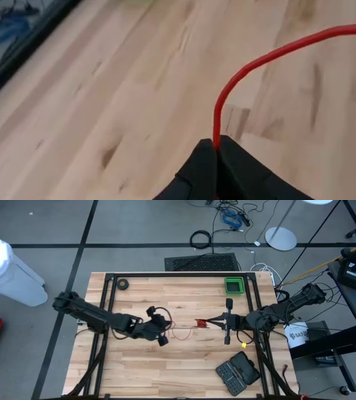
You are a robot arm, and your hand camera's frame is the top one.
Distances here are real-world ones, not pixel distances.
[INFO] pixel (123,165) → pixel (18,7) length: 2066 mm
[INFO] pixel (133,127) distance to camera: 354 mm
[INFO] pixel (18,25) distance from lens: 1846 mm
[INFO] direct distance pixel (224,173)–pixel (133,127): 281 mm
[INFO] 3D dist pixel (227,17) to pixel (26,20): 1809 mm
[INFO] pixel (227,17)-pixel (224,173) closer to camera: pixel (224,173)
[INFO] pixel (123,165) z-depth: 326 mm
